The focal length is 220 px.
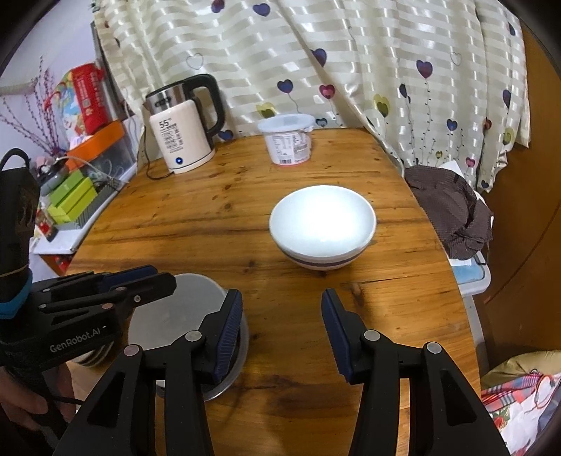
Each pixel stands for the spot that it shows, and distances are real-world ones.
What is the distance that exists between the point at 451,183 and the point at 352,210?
55.1cm

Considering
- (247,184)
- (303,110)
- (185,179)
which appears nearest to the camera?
(247,184)

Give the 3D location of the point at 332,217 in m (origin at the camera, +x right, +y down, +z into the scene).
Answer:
(0.063, -0.025, 0.254)

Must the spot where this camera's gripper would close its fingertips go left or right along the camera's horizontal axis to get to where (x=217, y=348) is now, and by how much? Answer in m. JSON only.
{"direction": "left", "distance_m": 0.026}

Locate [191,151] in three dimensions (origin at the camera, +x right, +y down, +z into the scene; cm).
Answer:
(-22.6, -22.1, 48.5)

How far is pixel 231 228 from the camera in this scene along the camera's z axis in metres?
0.324

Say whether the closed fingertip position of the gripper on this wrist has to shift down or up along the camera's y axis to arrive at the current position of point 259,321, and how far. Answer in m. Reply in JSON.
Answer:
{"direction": "down", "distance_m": 0.051}

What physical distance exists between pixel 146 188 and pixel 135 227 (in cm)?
17.9

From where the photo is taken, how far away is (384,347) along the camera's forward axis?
6.7 cm

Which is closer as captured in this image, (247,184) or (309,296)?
(309,296)

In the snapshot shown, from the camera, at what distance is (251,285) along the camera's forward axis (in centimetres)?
25.0

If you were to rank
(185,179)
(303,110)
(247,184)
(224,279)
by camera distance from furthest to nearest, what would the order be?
(303,110)
(185,179)
(247,184)
(224,279)

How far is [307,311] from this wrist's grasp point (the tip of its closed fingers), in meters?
0.100

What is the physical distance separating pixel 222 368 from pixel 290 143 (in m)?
0.392

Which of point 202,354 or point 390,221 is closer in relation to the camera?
point 202,354

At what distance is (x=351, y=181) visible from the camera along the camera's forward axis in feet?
1.187

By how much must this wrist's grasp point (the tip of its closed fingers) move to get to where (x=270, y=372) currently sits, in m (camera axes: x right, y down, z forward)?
(-0.010, 0.091, 0.048)

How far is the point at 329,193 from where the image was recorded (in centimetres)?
25.3

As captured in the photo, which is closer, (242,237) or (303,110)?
(242,237)

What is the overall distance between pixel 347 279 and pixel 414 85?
0.678m

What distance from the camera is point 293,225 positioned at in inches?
9.62

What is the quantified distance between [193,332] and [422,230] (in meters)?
0.303

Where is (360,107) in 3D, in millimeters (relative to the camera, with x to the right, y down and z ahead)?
(213, -348, 467)

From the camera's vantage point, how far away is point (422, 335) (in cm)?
16.9

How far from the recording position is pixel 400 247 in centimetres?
24.9

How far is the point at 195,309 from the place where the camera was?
174mm

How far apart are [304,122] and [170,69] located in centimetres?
48.6
